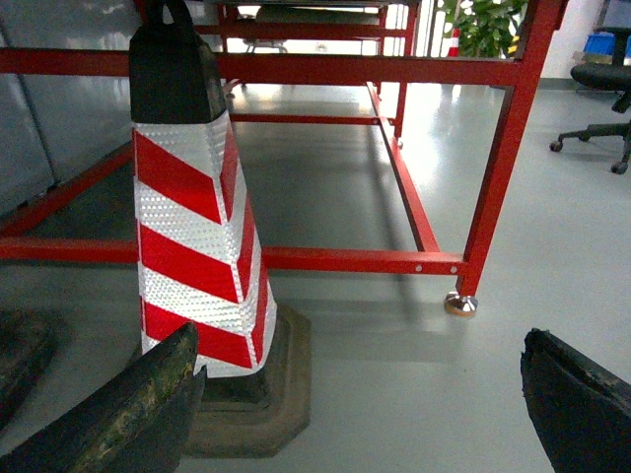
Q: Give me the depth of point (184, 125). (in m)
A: around 0.494 metres
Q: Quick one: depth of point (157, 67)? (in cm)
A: around 47.1 centimetres
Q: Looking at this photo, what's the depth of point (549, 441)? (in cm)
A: around 8.6 centimetres
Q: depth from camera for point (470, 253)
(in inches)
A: around 33.2 inches
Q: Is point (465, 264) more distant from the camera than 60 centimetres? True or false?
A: true
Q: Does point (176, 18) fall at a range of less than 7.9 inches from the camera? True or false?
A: false
